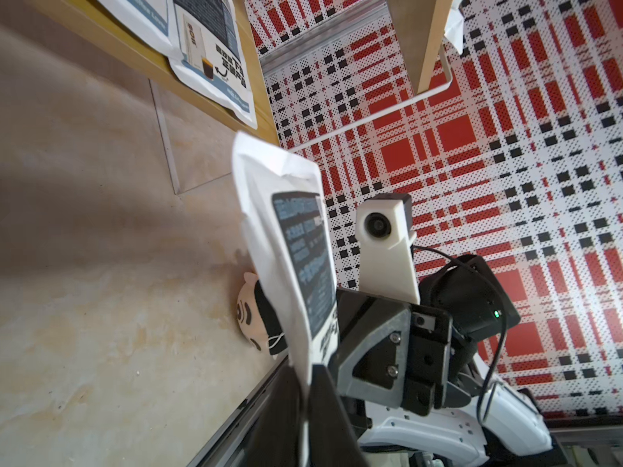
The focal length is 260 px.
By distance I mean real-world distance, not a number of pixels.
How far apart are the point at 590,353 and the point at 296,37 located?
0.994 metres

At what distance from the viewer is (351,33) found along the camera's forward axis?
0.720 m

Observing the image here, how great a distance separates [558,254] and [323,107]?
648 mm

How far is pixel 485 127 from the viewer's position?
63.7 cm

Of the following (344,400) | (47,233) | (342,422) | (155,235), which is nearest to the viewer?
(342,422)

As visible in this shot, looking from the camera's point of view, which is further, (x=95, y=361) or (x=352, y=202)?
(x=352, y=202)

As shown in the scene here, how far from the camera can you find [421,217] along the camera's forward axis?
0.676m

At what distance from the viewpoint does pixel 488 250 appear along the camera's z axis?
0.636 metres

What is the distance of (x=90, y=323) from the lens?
22.3 cm

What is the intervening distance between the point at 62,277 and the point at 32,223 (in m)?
0.046

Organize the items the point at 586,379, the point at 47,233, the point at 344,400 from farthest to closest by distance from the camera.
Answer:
1. the point at 586,379
2. the point at 344,400
3. the point at 47,233

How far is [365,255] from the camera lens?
0.710 feet

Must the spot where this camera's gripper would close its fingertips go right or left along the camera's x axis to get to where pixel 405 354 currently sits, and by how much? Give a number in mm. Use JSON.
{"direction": "right", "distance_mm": 70}

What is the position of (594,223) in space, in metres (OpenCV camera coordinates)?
(0.600, -0.019, 0.582)

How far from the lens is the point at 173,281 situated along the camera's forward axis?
32.0 cm

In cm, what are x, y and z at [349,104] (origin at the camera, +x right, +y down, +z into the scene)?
(10.2, -33.3, 72.5)

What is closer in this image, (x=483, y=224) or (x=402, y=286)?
(x=402, y=286)

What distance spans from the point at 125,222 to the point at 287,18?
0.658 meters

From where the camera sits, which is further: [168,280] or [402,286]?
[168,280]

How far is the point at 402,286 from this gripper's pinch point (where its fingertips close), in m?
0.138

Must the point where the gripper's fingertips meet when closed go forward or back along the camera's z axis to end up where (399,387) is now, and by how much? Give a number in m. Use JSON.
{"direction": "forward", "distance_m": 0.089}

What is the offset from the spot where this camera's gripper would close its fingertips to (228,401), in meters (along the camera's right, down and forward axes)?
(-0.110, 0.166, 0.262)

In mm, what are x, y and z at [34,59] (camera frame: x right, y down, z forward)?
(-256, -150, 231)

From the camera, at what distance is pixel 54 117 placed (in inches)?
9.26

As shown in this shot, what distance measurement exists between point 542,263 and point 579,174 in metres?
0.192

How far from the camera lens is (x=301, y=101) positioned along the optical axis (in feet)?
2.505

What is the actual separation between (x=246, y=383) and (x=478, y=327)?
1.070 feet
